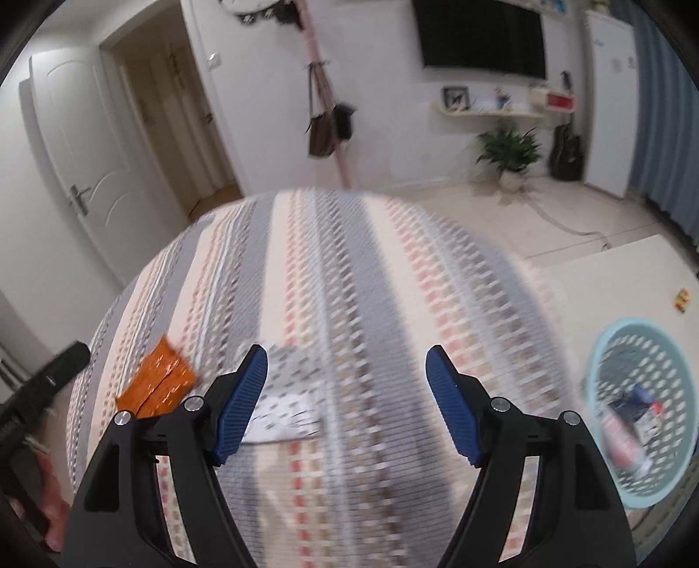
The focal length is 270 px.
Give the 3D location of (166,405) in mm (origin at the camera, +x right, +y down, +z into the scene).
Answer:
(-159, 105, 176)

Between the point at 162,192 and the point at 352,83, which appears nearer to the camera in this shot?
the point at 352,83

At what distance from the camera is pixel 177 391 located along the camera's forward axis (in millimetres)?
183

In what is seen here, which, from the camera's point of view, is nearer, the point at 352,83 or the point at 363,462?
the point at 363,462

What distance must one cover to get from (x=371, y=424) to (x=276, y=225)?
0.265 metres

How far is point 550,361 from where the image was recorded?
0.155 meters

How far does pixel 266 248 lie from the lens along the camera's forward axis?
308 millimetres

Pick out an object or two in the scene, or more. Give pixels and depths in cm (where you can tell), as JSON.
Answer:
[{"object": "blue basket", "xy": [647, 419]}, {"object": "pale printed sheet", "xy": [284, 415], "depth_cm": 17.3}]

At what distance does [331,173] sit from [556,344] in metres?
1.738

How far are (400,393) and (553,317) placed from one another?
15.5cm

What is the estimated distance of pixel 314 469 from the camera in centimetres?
14.3

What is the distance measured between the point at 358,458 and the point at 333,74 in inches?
68.35

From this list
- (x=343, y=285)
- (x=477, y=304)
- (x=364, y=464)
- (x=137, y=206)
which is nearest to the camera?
(x=364, y=464)

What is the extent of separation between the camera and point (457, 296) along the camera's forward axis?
0.211 metres

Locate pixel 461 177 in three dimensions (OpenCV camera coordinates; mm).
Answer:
(830, -789, 1765)

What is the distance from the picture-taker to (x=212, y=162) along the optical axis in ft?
8.771

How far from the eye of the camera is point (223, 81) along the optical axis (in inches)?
45.25

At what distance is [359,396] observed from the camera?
175 mm
